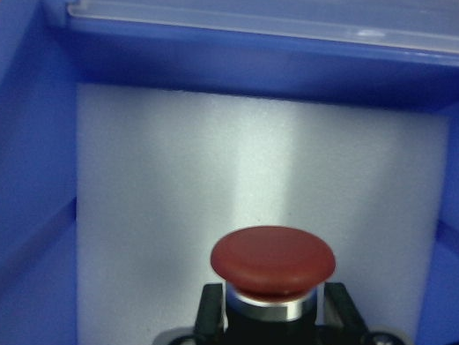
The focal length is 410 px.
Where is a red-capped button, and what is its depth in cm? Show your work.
Location: (268, 261)
Opposite edges: (210, 262), (335, 262)
Size in pixels = 335 - 210 = 125 px
True size ≈ 4.1 cm
Distance = focal length × true size / size in pixels = 410 × 4.1 / 125 = 13.4 cm
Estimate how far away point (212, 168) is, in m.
0.19
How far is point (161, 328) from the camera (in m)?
0.21
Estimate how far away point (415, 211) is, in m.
0.20
